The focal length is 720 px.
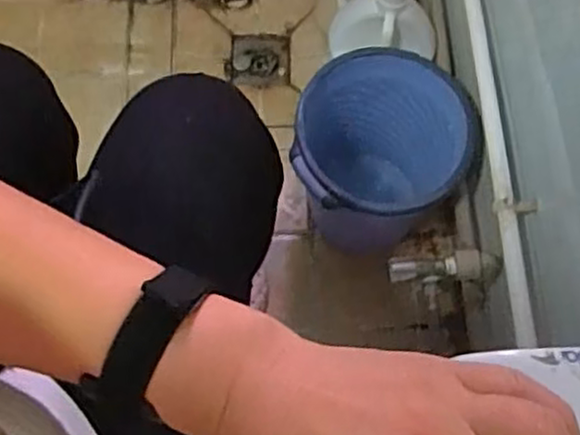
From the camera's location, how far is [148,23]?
1.23 meters

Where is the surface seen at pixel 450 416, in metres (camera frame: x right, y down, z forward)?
(0.058, 0.072, 0.260)

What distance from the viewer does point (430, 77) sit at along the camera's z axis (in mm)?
924

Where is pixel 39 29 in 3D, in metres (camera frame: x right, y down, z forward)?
(-0.395, -0.297, 1.148)

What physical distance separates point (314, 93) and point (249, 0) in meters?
0.36

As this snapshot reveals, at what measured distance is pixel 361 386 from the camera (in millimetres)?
278

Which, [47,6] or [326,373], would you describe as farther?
[47,6]

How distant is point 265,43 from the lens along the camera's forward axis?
1.24 meters

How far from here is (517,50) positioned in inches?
34.57

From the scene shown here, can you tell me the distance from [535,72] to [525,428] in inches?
27.19

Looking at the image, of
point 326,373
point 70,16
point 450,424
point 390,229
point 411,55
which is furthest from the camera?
point 70,16

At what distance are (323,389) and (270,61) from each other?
1.00 m

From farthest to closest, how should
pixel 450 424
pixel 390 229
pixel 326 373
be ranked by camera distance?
1. pixel 390 229
2. pixel 326 373
3. pixel 450 424

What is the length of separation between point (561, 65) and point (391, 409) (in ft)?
2.75

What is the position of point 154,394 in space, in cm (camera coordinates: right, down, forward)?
(-5.4, 7.1, 29.0)

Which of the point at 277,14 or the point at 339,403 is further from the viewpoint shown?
the point at 277,14

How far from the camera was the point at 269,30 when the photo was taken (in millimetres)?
1240

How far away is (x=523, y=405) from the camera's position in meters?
0.26

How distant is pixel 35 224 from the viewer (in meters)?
0.31

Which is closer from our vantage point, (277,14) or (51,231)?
(51,231)

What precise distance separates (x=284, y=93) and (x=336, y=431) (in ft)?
3.16

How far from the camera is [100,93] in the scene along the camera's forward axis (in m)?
1.15

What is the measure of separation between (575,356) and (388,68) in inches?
26.75
